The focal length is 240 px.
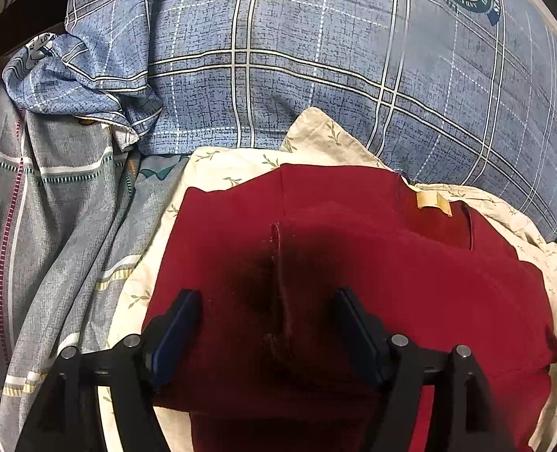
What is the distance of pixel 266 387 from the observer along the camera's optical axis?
8.6 centimetres

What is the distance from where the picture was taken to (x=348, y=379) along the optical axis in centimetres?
8.8

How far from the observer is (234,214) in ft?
0.509

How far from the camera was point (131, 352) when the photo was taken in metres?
0.060

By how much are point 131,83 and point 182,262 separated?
20.0 cm

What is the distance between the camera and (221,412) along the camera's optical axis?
74 millimetres

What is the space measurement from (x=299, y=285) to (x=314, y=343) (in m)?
0.029

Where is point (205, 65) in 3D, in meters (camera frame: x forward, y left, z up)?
(0.189, 0.069, 0.158)

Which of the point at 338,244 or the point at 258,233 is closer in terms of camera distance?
the point at 338,244

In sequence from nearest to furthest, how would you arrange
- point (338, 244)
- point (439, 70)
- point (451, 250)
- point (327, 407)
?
point (327, 407), point (338, 244), point (451, 250), point (439, 70)

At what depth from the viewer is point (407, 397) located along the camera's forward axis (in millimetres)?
46

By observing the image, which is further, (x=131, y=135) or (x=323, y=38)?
(x=131, y=135)

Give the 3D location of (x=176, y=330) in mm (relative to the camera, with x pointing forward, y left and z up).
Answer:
(79, 39, -40)

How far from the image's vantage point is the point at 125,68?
0.171 metres

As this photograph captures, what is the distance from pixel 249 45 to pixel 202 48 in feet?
0.155

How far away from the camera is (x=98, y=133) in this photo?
7.03 inches

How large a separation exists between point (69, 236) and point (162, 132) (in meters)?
0.152

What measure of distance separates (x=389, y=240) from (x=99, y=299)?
195 millimetres

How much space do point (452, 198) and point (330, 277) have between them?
0.224 m

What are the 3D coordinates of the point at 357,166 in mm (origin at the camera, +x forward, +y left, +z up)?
(205, -72, 54)

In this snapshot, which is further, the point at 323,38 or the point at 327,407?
the point at 323,38

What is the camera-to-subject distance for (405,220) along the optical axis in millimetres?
182

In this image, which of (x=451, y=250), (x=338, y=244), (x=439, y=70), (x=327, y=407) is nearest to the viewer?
(x=327, y=407)
